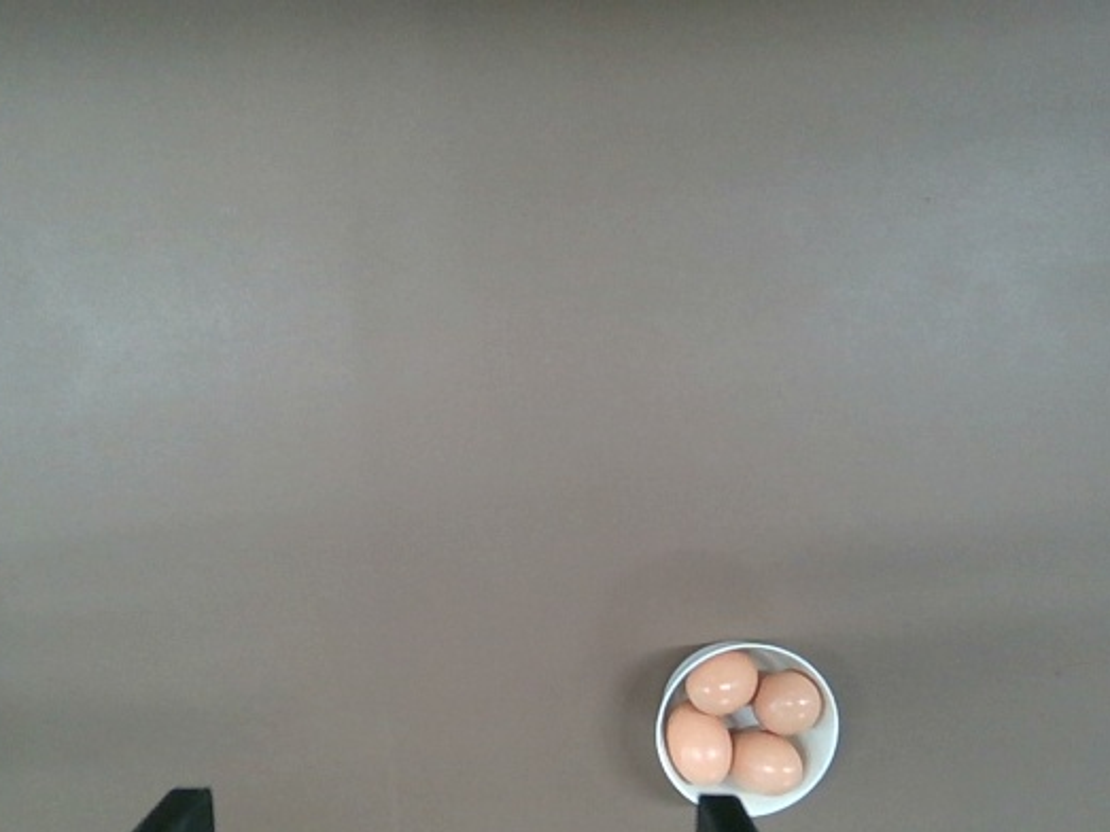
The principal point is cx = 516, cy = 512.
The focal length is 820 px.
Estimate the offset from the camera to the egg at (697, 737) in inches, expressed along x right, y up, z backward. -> (4.6, -5.7, -20.7)
